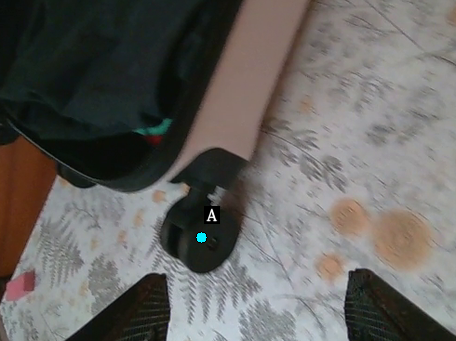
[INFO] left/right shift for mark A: left by 4.2 cm
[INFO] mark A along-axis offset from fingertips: 16.4 cm
